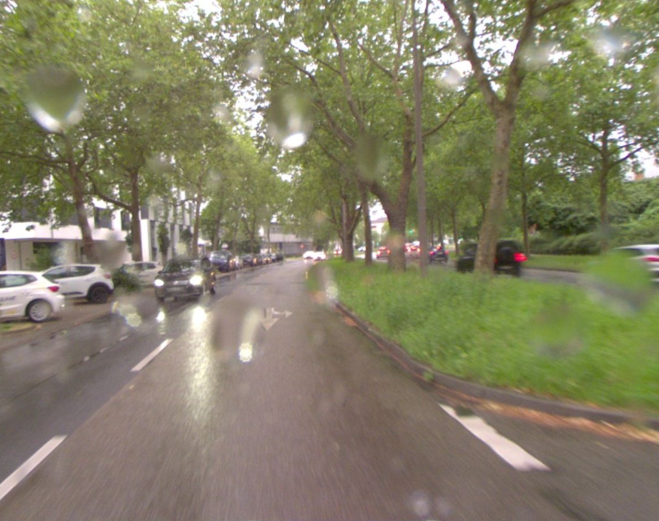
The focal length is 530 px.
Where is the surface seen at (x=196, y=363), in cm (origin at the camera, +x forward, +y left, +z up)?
(795, 209, -158)

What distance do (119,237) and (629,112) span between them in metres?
45.7

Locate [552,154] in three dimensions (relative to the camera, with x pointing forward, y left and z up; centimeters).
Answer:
(3663, -1378, 677)

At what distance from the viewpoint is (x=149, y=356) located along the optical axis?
8.63 meters

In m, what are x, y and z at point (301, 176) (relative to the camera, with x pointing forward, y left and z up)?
(57.99, 3.63, 9.08)

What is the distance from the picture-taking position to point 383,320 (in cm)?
864

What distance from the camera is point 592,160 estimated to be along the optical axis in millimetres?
34032

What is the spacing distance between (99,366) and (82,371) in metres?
0.35

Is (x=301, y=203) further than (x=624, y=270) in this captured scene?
Yes

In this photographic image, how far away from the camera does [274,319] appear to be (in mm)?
13447

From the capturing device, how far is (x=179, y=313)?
15.0 m

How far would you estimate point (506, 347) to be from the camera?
23.3 feet

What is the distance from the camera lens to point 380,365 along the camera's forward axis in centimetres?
817

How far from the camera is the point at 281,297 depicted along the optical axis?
19798mm

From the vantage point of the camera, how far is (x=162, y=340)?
1027 centimetres

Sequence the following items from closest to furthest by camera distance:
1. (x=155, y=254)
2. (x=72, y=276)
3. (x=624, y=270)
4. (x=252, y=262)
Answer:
(x=72, y=276) < (x=624, y=270) < (x=252, y=262) < (x=155, y=254)

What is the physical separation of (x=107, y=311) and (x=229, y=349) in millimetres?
9556

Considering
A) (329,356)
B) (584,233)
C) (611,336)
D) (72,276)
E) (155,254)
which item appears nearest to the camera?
(611,336)

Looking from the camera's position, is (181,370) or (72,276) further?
(72,276)

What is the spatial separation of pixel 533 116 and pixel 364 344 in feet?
106

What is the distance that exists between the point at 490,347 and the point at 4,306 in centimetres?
1200

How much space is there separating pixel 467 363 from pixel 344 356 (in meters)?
2.45

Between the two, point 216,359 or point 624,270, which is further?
point 624,270
